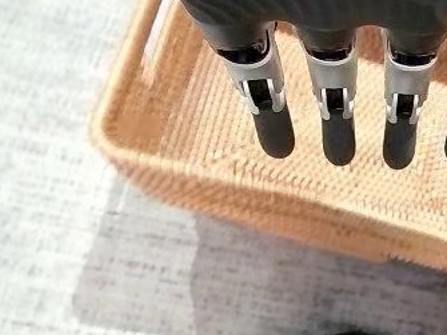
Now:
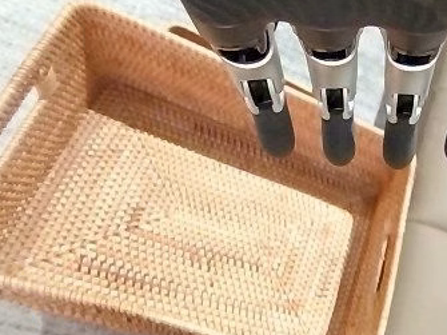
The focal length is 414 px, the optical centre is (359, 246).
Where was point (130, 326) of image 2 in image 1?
[298, 221]
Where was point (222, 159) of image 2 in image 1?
hidden
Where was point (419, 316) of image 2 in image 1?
out of view
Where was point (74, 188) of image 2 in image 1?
[215, 93]
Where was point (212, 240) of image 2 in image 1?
hidden
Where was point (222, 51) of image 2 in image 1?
on the gripper
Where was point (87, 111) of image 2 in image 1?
hidden
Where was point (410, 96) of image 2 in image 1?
on the gripper
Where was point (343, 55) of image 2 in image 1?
on the gripper
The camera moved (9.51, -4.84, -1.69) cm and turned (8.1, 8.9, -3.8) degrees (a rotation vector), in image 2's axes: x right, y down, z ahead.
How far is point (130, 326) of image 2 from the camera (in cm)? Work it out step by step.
In image 1: (298, 221)
Lens distortion: small
Corrected for the turn = (298, 221) rotated by (-8.1, -8.9, 3.8) degrees = (230, 274)
Shift in x = 230 − 130 = 100 px
Pixels from centre = 230 − 359 = -129 px
Depth = (focal length × move right − pixels from centre × move ahead) ÷ shift = (414 × 9.51 − (-129) × (-1.69)) ÷ 100 = (3937.14 − 218.01) ÷ 100 = 3719.13 ÷ 100 = 37.2 cm
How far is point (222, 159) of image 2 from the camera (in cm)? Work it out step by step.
In image 1: hidden, so can't triangulate
Depth by eye ≈ 52.3 cm
